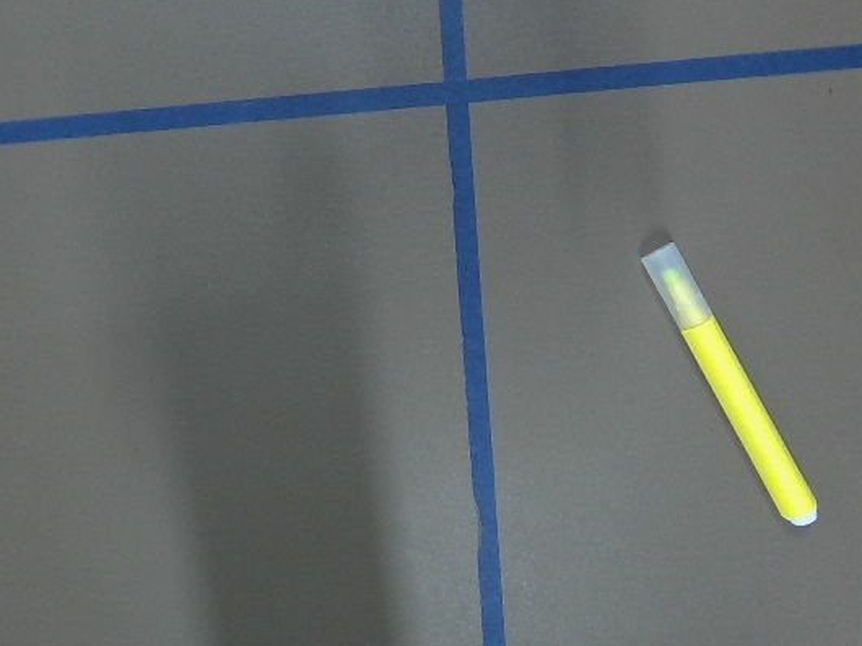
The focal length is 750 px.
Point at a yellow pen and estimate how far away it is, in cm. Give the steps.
Location: (784, 484)
Edge pixels: (657, 251), (808, 524)
Apparent size = √((808 - 657)² + (524 - 251)²) = 312 px
Actual size ≈ 13.5 cm
Depth = focal length × actual size / apparent size = 750 × 13.5 / 312 = 32.5 cm
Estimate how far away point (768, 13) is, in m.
0.322
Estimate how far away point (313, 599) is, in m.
0.348
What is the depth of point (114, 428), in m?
0.347
